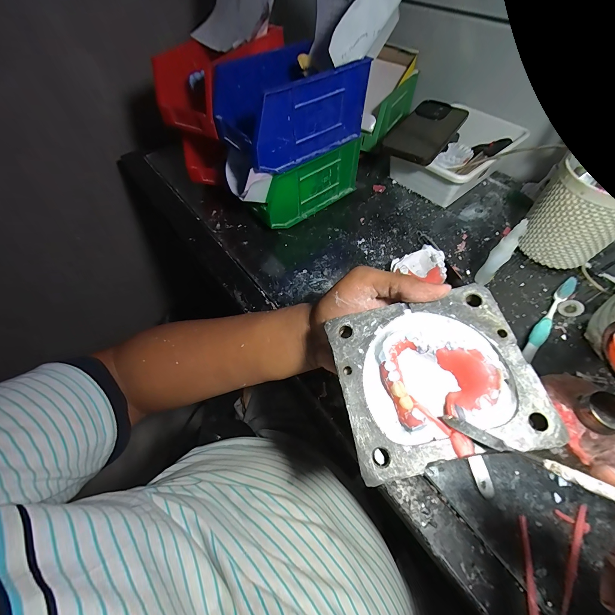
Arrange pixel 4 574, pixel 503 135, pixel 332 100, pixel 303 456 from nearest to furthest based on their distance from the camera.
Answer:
1. pixel 4 574
2. pixel 332 100
3. pixel 303 456
4. pixel 503 135

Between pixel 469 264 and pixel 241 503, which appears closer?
pixel 241 503

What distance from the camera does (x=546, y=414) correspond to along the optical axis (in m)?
0.176

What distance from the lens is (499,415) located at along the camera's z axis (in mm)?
180

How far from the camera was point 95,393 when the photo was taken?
0.914 feet

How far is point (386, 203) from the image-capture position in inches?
17.28

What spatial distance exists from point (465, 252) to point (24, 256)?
89.8cm

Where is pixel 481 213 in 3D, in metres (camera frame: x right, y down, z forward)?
(0.260, -0.140, 0.418)

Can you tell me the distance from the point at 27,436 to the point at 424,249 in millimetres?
430

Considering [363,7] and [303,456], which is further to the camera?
[303,456]

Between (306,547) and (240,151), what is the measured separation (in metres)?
0.410

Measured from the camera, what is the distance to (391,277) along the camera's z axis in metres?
0.218

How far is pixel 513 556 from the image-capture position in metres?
0.217

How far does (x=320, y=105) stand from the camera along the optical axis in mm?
317

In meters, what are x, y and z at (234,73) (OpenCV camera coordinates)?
(-0.080, -0.256, 0.306)

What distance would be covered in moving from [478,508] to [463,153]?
48.6 centimetres

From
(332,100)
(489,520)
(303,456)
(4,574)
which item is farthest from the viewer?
(303,456)

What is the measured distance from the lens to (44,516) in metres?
0.182

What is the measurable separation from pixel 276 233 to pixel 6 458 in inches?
13.62

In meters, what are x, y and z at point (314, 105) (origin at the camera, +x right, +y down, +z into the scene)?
(0.007, -0.225, 0.312)

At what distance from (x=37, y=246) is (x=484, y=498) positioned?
3.000 feet

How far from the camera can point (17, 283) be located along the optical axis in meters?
0.678

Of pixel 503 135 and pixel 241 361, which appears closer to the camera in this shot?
pixel 241 361
